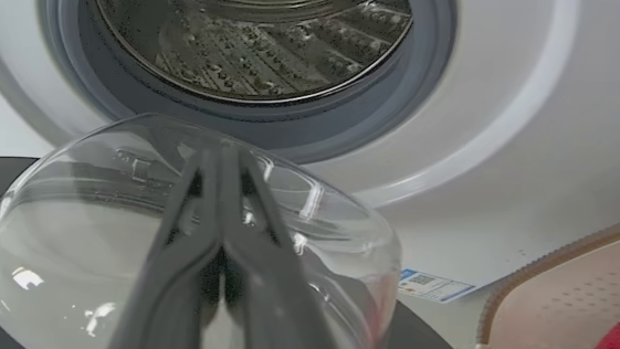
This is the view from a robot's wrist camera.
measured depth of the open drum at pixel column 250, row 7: 0.83 m.
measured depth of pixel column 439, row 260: 0.73 m.
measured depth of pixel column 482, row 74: 0.47 m.
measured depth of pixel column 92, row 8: 0.46 m.
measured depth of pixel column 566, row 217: 0.63 m.
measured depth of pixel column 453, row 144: 0.55 m.
